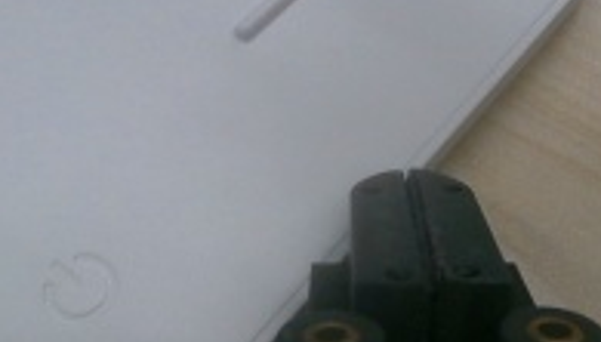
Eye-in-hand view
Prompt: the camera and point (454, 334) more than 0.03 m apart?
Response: yes

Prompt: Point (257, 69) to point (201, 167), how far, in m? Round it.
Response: around 0.02 m

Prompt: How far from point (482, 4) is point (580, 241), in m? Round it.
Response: around 0.05 m

